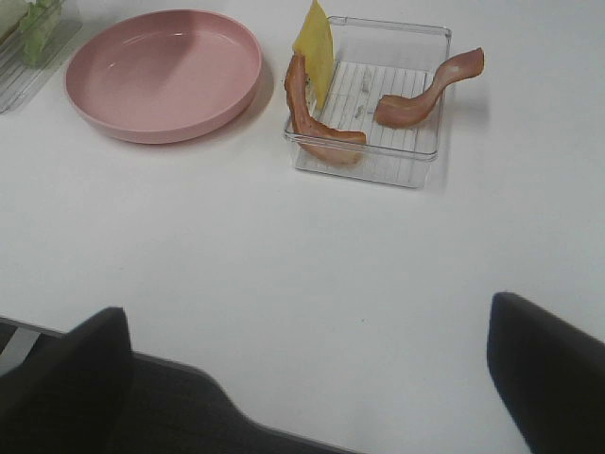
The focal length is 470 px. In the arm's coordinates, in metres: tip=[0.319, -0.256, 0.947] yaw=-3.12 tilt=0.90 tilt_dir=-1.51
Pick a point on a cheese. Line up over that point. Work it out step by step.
Cheese: pixel (314, 42)
Where the gripper would land: (309, 428)
Offset right in the picture ≈ 0.010 m
Offset up in the picture ≈ 0.332 m
Picture right, in the arm's axes = (cos(yaw), sin(yaw)) = (cos(-3.12), sin(-3.12)) = (-1.000, -0.022)
Picture up, in the arm's axes = (-sin(yaw), cos(yaw)) = (0.022, -1.000)
Move = offset right × picture right + offset up × picture up = 0.010 × (-1.000, -0.022) + 0.332 × (0.022, -1.000) = (-0.003, -0.332) m
New position = tip + move = (0.319, -0.256) + (-0.003, -0.332) = (0.316, -0.588) m
Distance to move = √((-0.003)² + (-0.332)²) = 0.332 m
Lined up already (within 0.02 m)? 0.332 ≥ 0.02, so no
